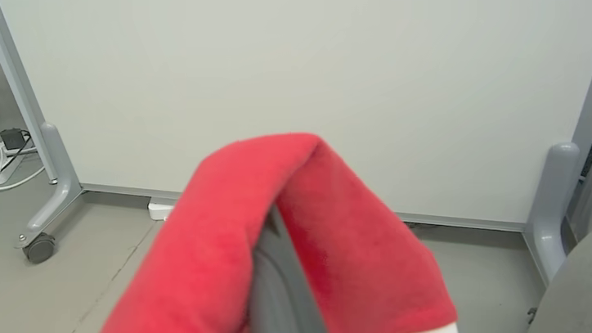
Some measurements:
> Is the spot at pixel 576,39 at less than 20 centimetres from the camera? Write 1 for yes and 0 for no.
0
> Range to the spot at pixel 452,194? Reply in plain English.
Estimated at 73.1 centimetres.
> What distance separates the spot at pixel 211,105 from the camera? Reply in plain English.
About 71.2 centimetres from the camera.
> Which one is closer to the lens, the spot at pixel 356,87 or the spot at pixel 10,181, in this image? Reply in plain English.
Pretty sure it's the spot at pixel 356,87.
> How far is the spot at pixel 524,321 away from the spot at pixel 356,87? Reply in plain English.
45.1 centimetres or so.
